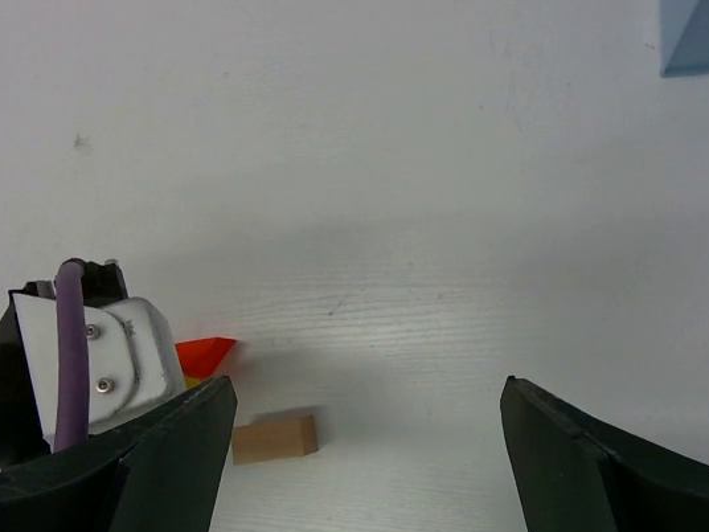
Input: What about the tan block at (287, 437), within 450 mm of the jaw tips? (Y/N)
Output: Y.
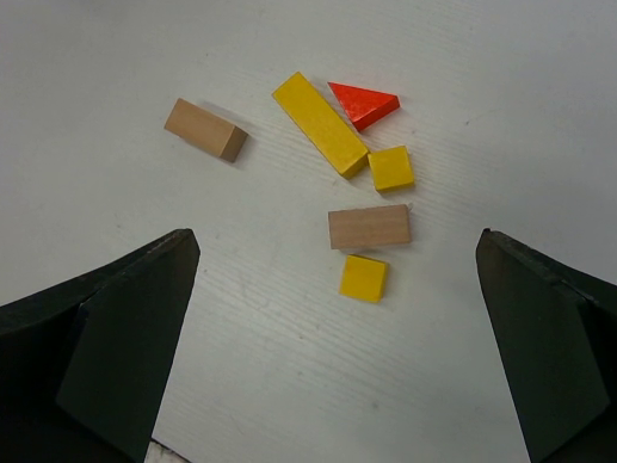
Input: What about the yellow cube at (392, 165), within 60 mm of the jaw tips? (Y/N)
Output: N.
